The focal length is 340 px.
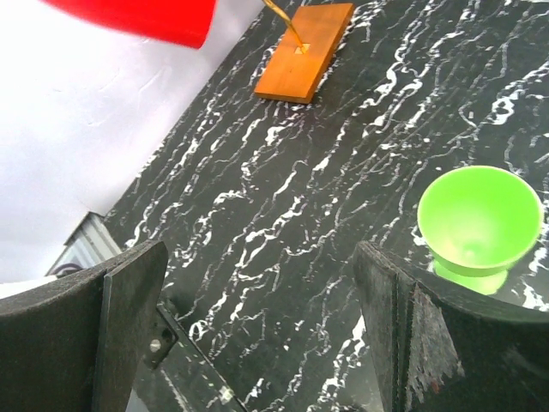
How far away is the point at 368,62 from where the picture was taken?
570 mm

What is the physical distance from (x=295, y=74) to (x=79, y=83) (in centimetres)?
40.4

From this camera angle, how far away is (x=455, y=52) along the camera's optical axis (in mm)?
502

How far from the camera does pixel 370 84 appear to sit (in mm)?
551

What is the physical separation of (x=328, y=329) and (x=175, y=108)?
0.58 m

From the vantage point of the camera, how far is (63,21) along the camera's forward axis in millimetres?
566

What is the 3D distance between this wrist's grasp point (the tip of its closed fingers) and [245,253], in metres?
0.39

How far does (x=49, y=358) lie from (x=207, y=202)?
21.81 inches

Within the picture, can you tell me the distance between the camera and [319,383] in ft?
1.36

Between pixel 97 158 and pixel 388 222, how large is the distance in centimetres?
60.5

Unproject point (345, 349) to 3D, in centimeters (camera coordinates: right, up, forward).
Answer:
(8.7, -17.4, 41.7)

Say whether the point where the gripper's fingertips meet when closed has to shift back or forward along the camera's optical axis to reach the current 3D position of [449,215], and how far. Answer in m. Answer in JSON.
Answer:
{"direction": "forward", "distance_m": 0.134}

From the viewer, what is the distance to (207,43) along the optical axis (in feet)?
2.45

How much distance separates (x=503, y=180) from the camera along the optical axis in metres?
0.26

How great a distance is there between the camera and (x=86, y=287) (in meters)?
0.09

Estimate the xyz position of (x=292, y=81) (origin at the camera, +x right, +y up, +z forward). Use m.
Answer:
(0.032, 0.231, 0.607)

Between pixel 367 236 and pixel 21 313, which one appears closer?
pixel 21 313

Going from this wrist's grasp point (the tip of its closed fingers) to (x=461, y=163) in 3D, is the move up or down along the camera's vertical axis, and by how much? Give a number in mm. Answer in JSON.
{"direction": "up", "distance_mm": 76}

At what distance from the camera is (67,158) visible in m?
0.67

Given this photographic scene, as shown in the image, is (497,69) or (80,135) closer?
(497,69)

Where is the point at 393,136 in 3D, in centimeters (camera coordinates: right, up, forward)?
(17.4, 10.8, 49.7)

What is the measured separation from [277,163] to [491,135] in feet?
1.02

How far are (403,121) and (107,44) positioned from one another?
0.55 m

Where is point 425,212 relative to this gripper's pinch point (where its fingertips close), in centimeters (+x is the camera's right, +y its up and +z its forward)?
(13.2, 1.4, 12.7)

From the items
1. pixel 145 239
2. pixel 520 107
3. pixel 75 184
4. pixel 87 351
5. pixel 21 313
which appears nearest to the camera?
pixel 21 313

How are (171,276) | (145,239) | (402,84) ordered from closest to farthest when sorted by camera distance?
(402,84), (171,276), (145,239)

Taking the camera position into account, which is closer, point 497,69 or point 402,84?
point 497,69
